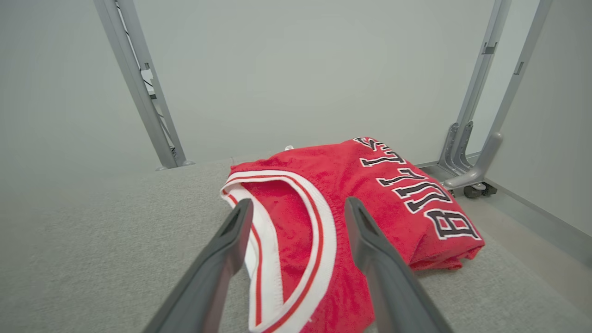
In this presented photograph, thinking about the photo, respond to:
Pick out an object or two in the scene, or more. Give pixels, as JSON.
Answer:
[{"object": "jersey", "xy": [369, 204]}]

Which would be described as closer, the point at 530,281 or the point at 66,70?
the point at 530,281

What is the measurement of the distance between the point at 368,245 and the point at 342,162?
14.3 centimetres

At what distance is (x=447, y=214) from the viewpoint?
18.7cm

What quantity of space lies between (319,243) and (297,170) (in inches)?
2.94

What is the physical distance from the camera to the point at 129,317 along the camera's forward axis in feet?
0.55

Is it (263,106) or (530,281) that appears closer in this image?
(530,281)

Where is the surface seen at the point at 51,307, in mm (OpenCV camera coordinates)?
(-197, 99, 174)

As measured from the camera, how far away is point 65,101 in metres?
0.51

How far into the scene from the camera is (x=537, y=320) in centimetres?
15.3

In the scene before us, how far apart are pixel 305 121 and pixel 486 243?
0.57 metres

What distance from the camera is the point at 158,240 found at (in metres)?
0.23

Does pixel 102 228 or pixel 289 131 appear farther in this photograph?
pixel 289 131

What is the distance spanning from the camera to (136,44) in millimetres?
505

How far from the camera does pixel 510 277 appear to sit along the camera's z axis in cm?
18.2

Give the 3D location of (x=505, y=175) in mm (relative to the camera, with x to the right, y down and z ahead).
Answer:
(683, -30, 721)

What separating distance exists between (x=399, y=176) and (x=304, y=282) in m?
0.14

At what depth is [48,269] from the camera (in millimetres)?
205
